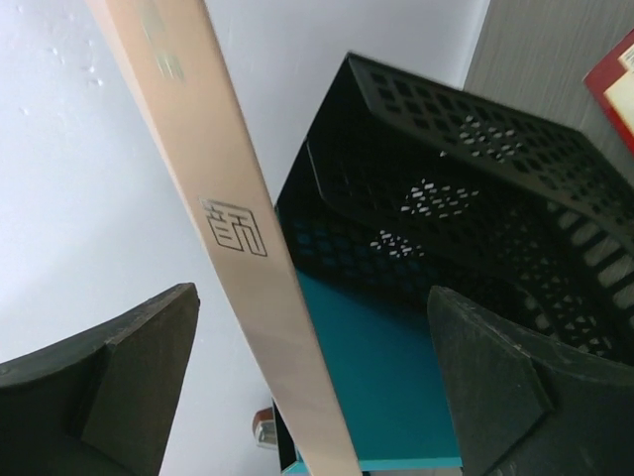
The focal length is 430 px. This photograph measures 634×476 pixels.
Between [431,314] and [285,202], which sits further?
[285,202]

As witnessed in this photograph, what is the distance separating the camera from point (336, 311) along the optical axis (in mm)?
378

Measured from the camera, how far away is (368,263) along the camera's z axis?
16.85 inches

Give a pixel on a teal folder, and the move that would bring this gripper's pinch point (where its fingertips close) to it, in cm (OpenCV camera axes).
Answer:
[374,377], offset (5.0, 9.6, 20.4)

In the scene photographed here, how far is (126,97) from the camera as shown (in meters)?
0.479

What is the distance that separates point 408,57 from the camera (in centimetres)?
58.3

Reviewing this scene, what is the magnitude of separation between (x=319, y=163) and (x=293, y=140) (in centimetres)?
22.3

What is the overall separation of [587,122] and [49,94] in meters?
0.563

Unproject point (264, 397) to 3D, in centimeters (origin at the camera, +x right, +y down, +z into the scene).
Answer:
(-8.5, 26.0, 69.7)

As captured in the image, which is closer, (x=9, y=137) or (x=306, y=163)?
(x=306, y=163)

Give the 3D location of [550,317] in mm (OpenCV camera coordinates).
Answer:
(239, 82, 435)

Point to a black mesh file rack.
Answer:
(493,198)

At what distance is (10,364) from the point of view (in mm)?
78

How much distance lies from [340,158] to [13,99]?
0.352 m

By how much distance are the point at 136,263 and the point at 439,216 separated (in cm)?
38.7

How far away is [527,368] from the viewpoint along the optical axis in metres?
0.079

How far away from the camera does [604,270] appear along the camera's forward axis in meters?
0.398

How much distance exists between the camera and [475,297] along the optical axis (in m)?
0.490
